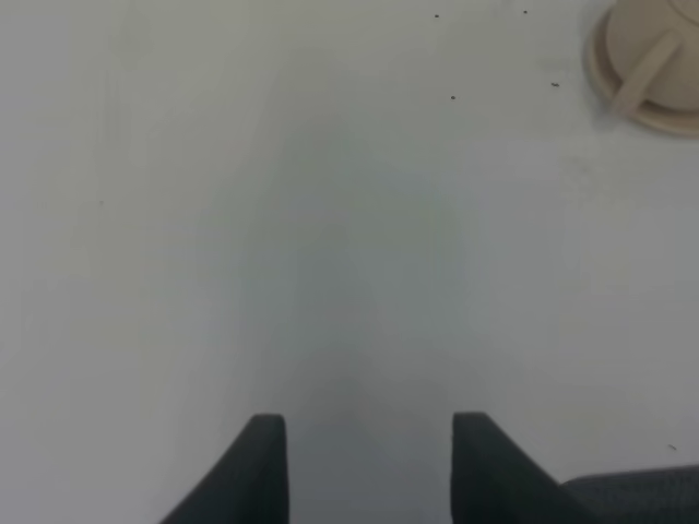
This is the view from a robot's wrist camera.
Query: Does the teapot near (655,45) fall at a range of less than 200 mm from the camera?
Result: No.
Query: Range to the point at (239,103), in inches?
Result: 16.3 in.
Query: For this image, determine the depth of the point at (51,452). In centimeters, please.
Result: 33.8 cm.
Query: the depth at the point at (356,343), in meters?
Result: 0.351 m.
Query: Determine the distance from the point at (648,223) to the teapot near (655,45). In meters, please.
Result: 0.097 m.
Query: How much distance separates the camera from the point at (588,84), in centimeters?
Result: 40.5 cm.
